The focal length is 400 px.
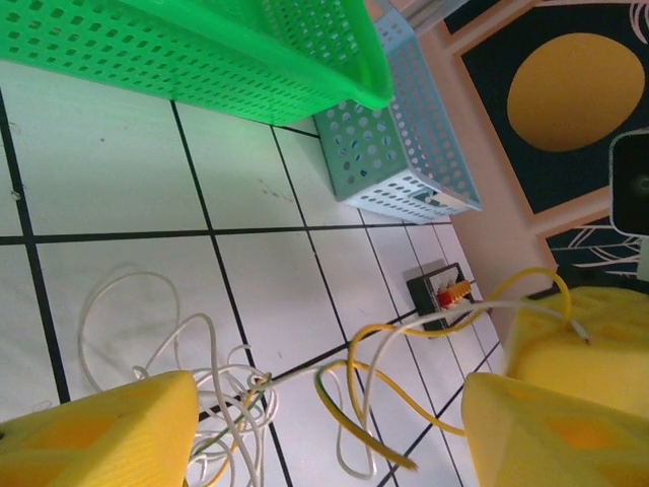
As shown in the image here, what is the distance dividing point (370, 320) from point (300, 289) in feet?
0.29

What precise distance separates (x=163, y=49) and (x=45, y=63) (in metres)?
0.06

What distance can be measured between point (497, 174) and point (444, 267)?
270 millimetres

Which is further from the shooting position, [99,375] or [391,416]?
[391,416]

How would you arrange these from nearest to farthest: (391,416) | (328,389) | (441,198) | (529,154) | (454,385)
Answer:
(328,389), (391,416), (441,198), (454,385), (529,154)

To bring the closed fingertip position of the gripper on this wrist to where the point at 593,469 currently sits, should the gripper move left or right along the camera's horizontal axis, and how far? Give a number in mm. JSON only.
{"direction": "right", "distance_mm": 37}

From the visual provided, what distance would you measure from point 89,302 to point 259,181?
160 mm

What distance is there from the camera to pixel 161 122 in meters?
0.26

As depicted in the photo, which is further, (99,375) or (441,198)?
(441,198)

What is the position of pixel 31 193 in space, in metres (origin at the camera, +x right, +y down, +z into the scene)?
(-0.132, -0.024, 0.181)

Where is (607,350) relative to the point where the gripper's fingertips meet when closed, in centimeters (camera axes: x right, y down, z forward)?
(7.6, -0.6, 1.4)

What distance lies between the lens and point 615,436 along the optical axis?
2.62 inches

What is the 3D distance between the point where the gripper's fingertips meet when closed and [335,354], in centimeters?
21.5

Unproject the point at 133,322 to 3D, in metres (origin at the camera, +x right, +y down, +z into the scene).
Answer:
(-0.092, 0.037, 0.195)

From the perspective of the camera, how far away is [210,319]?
229 mm

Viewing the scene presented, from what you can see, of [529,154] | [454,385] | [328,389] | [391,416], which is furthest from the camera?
[529,154]

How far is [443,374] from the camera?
43.1 cm

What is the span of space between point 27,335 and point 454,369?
415 millimetres

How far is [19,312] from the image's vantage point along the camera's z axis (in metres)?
0.16

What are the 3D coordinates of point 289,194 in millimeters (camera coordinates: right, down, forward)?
(-28, -43, 334)

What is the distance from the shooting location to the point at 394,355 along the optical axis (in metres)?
0.37

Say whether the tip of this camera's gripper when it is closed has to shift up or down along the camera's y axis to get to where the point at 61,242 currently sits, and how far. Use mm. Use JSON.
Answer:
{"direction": "up", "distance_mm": 35}

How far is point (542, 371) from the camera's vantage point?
0.11 m

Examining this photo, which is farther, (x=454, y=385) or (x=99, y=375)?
(x=454, y=385)

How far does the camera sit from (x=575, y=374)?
11.0 cm

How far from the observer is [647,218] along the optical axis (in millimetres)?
155
